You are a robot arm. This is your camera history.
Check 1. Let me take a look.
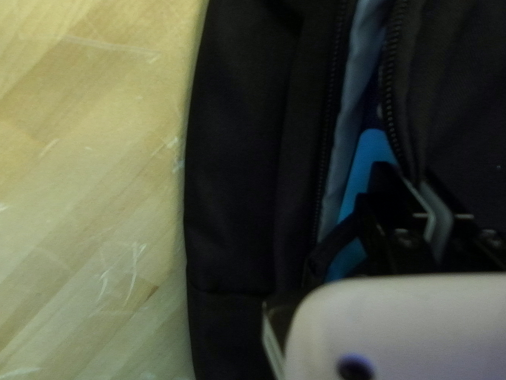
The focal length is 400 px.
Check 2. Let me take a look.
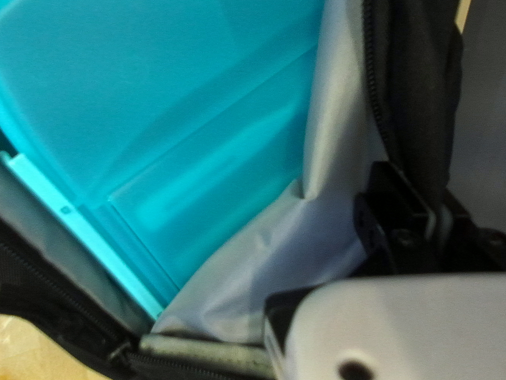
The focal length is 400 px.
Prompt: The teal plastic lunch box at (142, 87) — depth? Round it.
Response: I'd estimate 14 cm.

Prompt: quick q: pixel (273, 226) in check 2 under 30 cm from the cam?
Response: yes

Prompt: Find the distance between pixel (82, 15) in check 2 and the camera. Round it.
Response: 12 cm.

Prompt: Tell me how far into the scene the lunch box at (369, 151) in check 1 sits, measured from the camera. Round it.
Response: Roughly 17 cm from the viewpoint.

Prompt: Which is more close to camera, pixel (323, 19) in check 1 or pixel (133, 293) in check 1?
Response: The nearer one is pixel (323, 19) in check 1.

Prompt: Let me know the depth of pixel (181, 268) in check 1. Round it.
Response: 25 cm or so.

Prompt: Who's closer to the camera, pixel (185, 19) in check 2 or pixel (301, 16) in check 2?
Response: It looks like pixel (185, 19) in check 2 is nearer.

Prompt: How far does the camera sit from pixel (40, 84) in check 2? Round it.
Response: The camera is 12 cm from pixel (40, 84) in check 2.

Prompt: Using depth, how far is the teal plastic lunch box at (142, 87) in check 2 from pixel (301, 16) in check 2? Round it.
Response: About 7 cm apart.

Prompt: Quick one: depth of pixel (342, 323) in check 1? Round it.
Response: Roughly 8 cm.

